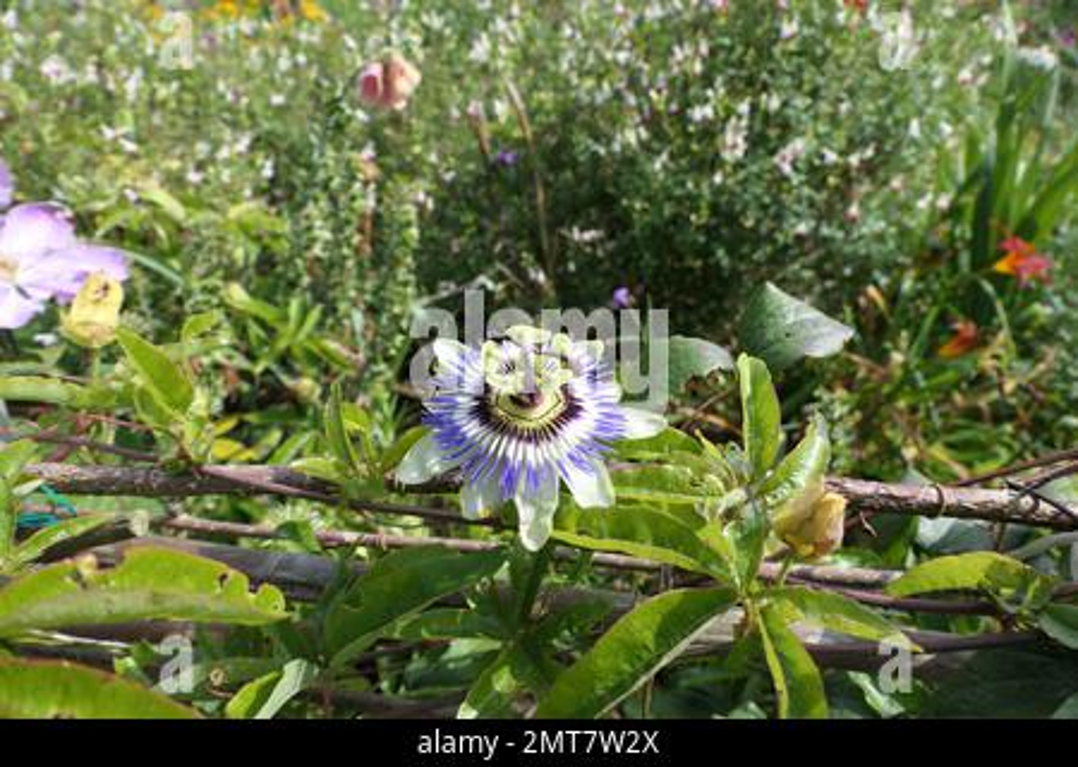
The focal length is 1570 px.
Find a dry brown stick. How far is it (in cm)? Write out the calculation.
Location: (607, 559)
Edge pixels: (161, 523), (995, 610)
Size in pixels = √((995 - 161)² + (610 - 523)²) = 839 px
True size ≈ 30.2 cm
Distance = focal length · true size / size in pixels = 1570 · 30.2 / 839 = 56.5 cm
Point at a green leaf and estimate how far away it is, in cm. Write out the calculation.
Location: (631, 653)
Edge pixels: (537, 717), (729, 590)
Size in pixels = √((729 - 537)² + (717 - 590)²) = 230 px
True size ≈ 6.9 cm
Distance = focal length · true size / size in pixels = 1570 · 6.9 / 230 = 47.1 cm
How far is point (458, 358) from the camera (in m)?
0.55
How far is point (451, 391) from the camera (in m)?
0.53
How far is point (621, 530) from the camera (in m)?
0.51
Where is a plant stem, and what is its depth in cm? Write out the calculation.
Location: (533, 583)
Edge pixels: (518, 626), (547, 545)
Size in pixels = √((547 - 518)² + (626 - 545)²) = 86 px
True size ≈ 2.9 cm
Distance = focal length · true size / size in pixels = 1570 · 2.9 / 86 = 52.9 cm
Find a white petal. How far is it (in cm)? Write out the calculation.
Location: (537, 514)
Edge pixels: (528, 550), (549, 473)
Size in pixels = √((549 - 528)² + (550 - 473)²) = 80 px
True size ≈ 2.5 cm
Distance = focal length · true size / size in pixels = 1570 · 2.5 / 80 = 49.1 cm
